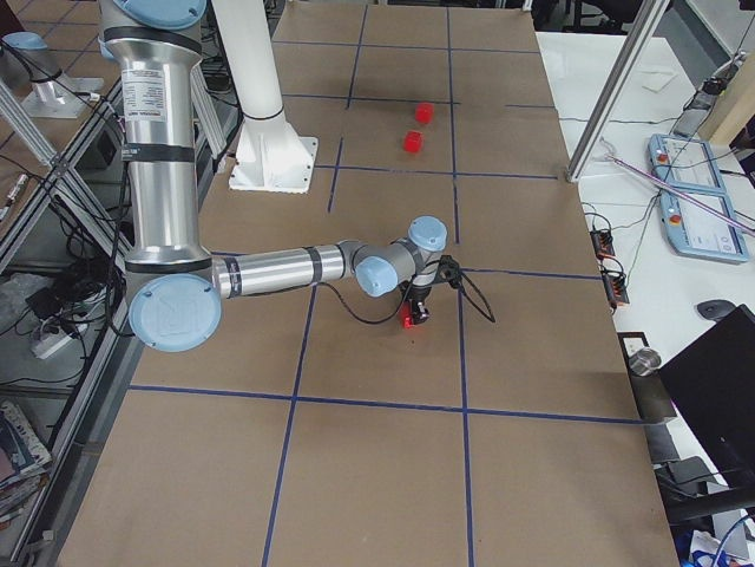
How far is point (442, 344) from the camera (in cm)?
110.2
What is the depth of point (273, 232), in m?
1.32
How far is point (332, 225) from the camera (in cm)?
133.5
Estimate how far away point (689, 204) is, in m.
1.48
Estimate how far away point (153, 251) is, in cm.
59.2
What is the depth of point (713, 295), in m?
1.31
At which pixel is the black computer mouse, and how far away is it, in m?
(715, 310), 1.258 m
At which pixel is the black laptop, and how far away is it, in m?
(711, 382), 0.857 m
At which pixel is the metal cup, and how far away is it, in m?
(643, 362), 1.085 m
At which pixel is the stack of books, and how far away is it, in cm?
(32, 464), 154.7 cm
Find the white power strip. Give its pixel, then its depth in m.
(51, 338), 1.890 m
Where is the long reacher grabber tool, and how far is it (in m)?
(637, 170), 1.617 m
